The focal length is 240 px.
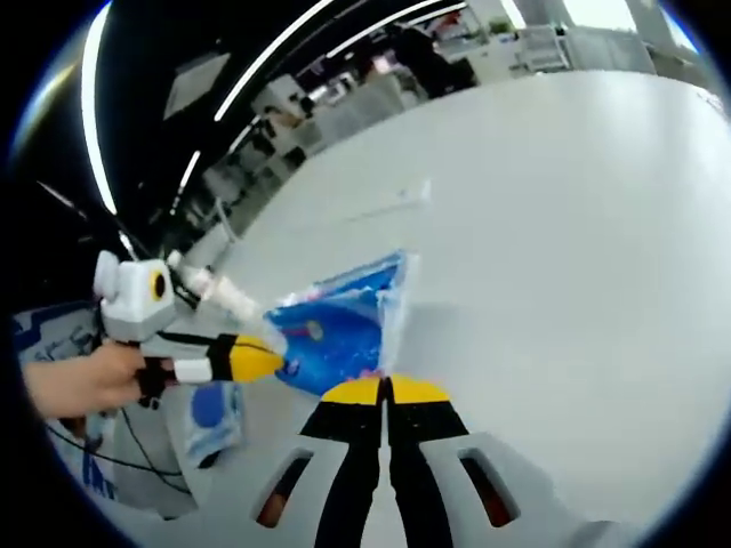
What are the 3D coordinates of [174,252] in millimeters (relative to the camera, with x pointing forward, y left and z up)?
(331, 381, 27)

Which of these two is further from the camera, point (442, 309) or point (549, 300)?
point (442, 309)

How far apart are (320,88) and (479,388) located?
3918mm

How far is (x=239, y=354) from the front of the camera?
159mm

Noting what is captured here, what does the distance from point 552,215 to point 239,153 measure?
491.9 cm

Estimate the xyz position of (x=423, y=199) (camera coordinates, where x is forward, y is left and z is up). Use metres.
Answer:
(0.310, -0.059, 0.091)

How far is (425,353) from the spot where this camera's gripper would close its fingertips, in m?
0.057

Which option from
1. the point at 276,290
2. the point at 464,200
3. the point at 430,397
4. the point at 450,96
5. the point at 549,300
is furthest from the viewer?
the point at 450,96

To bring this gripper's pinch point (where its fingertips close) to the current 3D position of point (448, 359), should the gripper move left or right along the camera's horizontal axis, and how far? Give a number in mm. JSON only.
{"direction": "right", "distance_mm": 40}

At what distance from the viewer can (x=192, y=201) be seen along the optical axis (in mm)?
3508

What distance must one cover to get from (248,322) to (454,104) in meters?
0.711

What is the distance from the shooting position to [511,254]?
189 mm

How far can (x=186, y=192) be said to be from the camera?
3.393m

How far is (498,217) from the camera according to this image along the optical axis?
221 mm

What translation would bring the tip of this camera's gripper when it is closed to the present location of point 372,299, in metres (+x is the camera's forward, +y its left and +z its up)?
(0.007, 0.014, 0.037)

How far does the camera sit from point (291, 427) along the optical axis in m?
0.188

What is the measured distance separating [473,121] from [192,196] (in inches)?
196.03

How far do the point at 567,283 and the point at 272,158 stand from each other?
4.487m

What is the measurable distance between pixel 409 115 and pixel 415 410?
796 mm

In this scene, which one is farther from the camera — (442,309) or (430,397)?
(442,309)

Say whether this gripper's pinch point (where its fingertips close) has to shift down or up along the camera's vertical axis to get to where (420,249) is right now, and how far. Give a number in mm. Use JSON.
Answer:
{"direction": "up", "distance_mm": 74}

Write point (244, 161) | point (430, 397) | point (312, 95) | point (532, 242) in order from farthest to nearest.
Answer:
point (244, 161) > point (312, 95) > point (532, 242) > point (430, 397)

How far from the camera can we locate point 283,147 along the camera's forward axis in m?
2.975

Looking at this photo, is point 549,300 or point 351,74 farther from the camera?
point 351,74

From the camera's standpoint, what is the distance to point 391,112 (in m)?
0.834

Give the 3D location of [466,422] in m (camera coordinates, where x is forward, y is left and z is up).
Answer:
(0.127, -0.057, -0.102)

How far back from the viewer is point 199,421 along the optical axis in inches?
8.64
